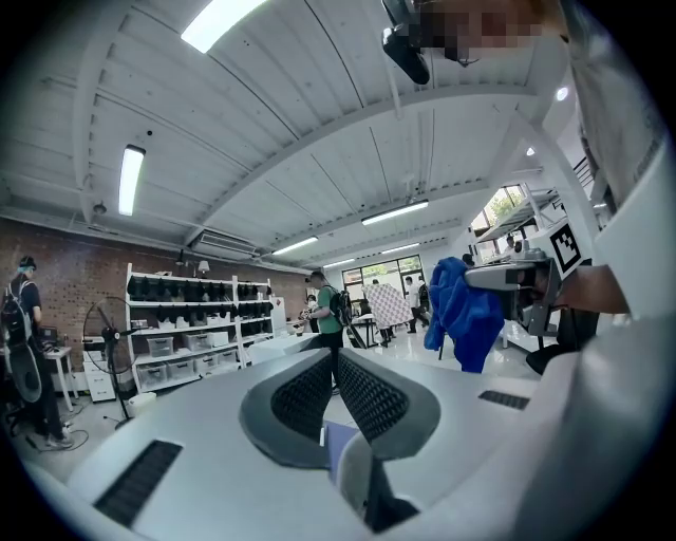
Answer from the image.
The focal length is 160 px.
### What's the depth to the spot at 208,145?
117 cm

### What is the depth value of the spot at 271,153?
155 cm

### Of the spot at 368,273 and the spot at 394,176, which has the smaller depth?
the spot at 394,176

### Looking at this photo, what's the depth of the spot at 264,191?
218 cm

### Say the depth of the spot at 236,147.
132 cm

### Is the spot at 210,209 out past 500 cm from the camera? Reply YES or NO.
NO

